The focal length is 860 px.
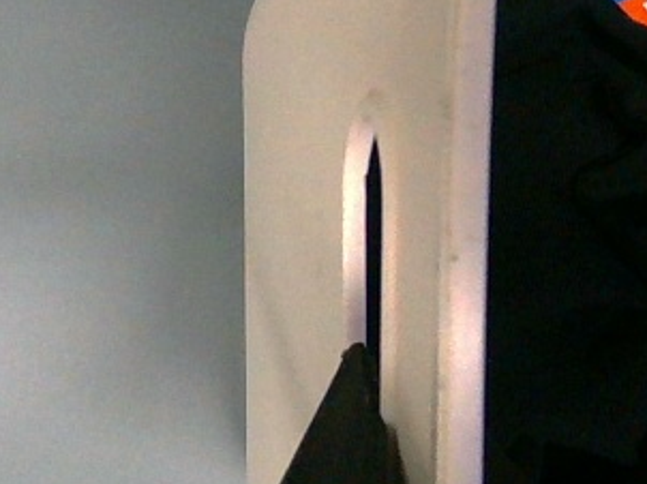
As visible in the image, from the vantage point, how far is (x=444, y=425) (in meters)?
0.071

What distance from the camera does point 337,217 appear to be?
121mm

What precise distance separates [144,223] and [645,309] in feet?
0.597

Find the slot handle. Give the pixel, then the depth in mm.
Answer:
[363, 223], 114 mm

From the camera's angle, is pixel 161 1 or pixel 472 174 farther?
pixel 161 1

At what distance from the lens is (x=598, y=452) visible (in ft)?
0.893

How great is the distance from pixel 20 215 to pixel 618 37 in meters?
0.226

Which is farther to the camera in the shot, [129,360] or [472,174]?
[129,360]

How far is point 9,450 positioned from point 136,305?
0.072 meters

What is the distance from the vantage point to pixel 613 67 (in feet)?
1.001

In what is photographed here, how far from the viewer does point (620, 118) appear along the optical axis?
0.305m

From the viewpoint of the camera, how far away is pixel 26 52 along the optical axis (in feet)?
1.033

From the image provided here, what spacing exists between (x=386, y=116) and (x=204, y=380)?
0.250 m

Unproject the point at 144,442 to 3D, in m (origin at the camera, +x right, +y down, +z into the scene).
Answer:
(-0.068, 0.076, 0.326)

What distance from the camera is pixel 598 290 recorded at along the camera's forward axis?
296 millimetres

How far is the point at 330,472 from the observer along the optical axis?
0.251 ft

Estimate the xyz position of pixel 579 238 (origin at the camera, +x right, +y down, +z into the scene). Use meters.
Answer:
(0.088, -0.001, 0.299)
